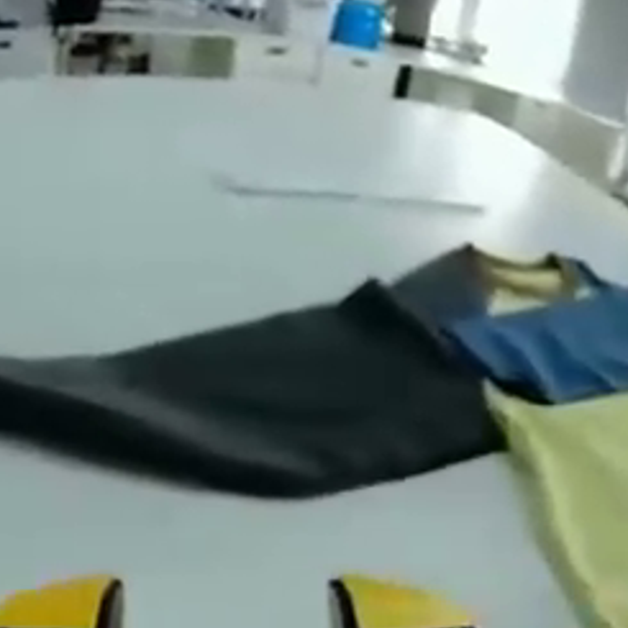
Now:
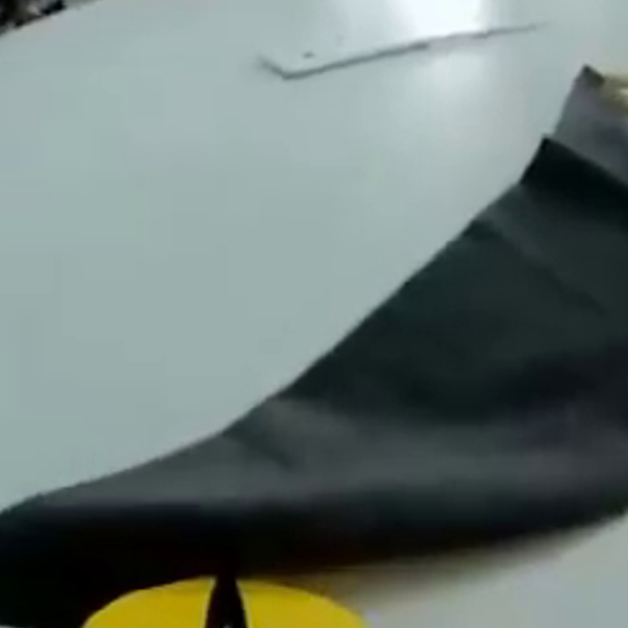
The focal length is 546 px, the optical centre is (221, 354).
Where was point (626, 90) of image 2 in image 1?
[499, 269]
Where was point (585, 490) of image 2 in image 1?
[241, 470]
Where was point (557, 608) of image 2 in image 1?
[184, 523]
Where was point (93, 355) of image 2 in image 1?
[6, 308]
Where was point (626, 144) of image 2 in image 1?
[455, 302]
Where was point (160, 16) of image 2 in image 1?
[188, 112]
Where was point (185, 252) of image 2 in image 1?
[91, 274]
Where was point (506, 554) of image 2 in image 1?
[168, 480]
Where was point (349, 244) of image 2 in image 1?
[189, 302]
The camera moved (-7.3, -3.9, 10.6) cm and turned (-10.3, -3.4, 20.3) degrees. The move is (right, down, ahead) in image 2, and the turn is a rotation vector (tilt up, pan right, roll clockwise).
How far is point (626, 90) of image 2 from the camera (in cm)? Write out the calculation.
In image 1: (499, 269)
Lens distortion: too large to triangulate
Depth by eye: about 27.2 cm
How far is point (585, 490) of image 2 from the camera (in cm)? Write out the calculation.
In image 1: (241, 470)
Lens distortion: too large to triangulate
Depth by eye: about 12.9 cm
